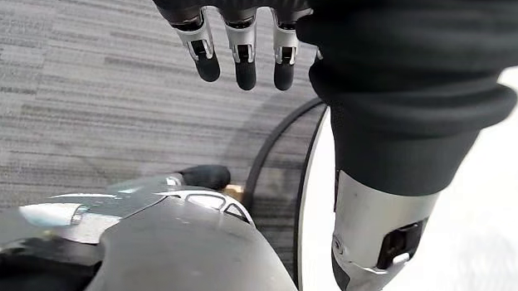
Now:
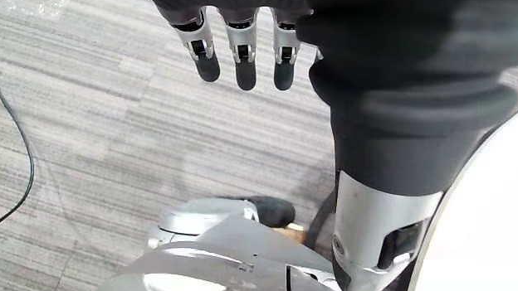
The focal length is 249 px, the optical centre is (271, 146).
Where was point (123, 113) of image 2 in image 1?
[18, 110]
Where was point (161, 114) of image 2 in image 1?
[64, 103]
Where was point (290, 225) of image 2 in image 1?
[227, 187]
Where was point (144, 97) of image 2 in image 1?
[40, 87]
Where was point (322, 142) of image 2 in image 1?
[245, 104]
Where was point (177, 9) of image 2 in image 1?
on the gripper
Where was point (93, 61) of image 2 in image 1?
out of view
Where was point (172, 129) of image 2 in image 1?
[81, 117]
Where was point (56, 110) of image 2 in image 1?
out of view
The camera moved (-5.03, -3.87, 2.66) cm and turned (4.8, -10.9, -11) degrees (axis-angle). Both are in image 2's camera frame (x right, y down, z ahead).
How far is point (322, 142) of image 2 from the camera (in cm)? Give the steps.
Same point in image 1: (245, 104)
Lens distortion: small
With the camera's turn undone = (245, 104) rotated by (-4.8, 10.9, 11) degrees = (299, 125)
Shift in x = 299 - 322 = -23 px
Pixels from centre = 299 - 271 = 28 px
Depth = (focal length × move right - pixels from centre × move ahead) / shift = (249 × (-5.03) - 28 × 2.66) / (-23) = (-1252.47 - 74.48) / (-23) = -1326.95 / (-23) = 57.7 cm
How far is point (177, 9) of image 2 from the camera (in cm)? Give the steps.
Same point in image 1: it moves with the camera, so can't triangulate
Depth by eye ≈ 10.2 cm
